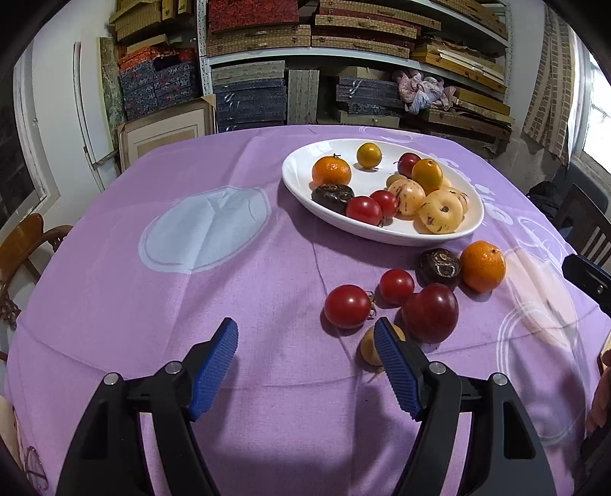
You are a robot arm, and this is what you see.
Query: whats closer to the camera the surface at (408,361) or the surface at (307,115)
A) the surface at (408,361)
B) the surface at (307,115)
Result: A
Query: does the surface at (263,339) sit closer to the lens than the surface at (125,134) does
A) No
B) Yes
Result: B
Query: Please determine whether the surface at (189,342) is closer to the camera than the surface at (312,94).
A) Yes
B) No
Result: A
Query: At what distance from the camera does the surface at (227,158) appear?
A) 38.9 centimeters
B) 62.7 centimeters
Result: A
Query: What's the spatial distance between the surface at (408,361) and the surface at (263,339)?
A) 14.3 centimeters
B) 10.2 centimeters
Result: B
